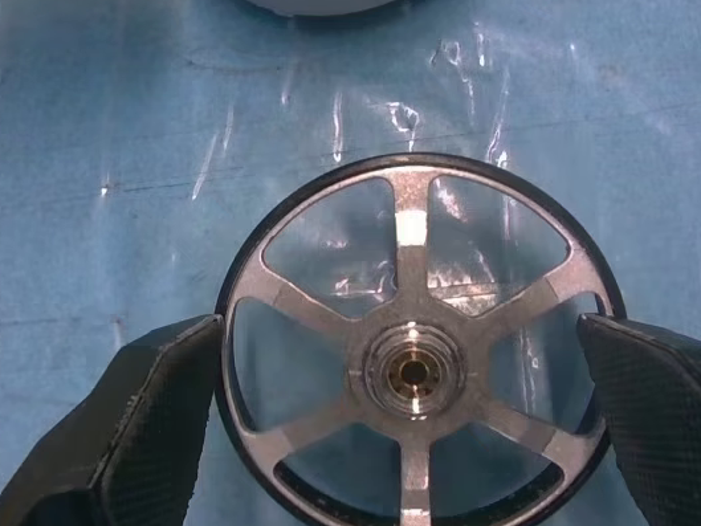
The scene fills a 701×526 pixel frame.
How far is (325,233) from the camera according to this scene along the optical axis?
13.7 centimetres

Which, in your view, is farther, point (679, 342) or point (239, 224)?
point (239, 224)

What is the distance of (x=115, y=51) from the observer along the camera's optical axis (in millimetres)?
156

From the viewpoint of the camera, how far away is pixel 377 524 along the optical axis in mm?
100

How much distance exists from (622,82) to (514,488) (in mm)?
106

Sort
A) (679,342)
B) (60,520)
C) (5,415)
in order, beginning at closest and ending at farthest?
(60,520) < (679,342) < (5,415)

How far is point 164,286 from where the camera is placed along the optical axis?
0.139m

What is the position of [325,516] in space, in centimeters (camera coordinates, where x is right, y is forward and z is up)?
(-0.5, 10.1, -5.0)

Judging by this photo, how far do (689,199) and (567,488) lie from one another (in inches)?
3.16

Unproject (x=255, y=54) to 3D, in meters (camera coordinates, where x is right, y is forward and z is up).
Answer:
(-0.027, 0.150, 0.059)

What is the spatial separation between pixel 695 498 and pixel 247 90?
136 millimetres

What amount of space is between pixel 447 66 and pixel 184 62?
0.075 meters

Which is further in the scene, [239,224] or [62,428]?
[239,224]

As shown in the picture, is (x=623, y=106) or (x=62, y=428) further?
(x=623, y=106)

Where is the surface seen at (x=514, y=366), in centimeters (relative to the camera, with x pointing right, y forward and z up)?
(3.9, 12.4, -2.5)

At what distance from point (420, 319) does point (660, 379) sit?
0.039 m

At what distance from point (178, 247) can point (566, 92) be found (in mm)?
111

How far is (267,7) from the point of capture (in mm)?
143

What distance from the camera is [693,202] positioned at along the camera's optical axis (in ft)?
0.427

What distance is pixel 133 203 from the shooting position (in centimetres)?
14.5

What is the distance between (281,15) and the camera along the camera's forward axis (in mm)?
145

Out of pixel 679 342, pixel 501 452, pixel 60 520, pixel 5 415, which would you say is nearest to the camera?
pixel 60 520

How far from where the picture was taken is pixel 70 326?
14.0cm
